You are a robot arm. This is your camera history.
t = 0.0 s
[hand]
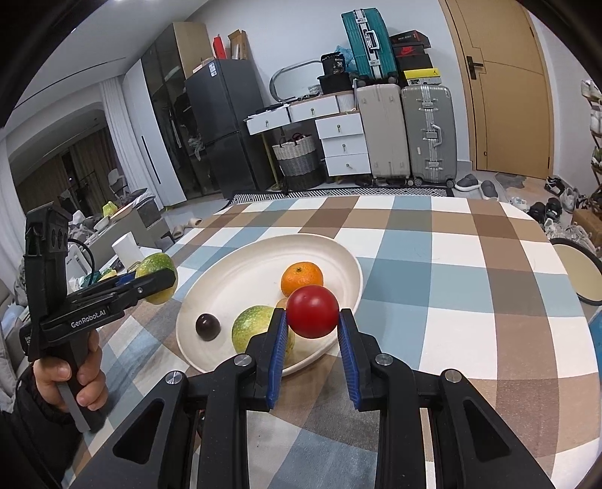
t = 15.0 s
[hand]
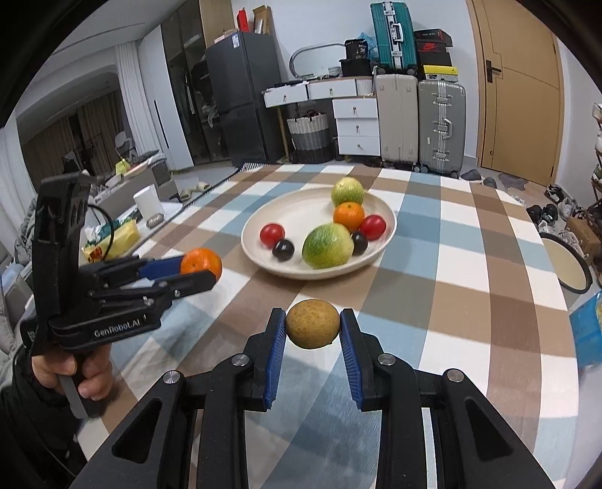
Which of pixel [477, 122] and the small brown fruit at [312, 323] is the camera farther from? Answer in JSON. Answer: {"value": "pixel [477, 122]"}
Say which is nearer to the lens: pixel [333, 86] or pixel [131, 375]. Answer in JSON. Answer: {"value": "pixel [131, 375]"}
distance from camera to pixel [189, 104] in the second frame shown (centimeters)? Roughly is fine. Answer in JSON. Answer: {"value_cm": 200}
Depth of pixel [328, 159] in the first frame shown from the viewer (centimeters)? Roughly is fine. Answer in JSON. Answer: {"value_cm": 168}
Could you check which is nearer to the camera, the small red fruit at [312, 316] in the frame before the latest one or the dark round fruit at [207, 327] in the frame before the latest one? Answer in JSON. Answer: {"value": "small red fruit"}
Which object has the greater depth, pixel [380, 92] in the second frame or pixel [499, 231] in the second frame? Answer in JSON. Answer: {"value": "pixel [380, 92] in the second frame"}
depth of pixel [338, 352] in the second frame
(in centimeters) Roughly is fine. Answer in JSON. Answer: {"value_cm": 18}
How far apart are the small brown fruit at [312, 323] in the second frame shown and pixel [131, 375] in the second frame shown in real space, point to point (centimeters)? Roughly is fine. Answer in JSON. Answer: {"value_cm": 23}
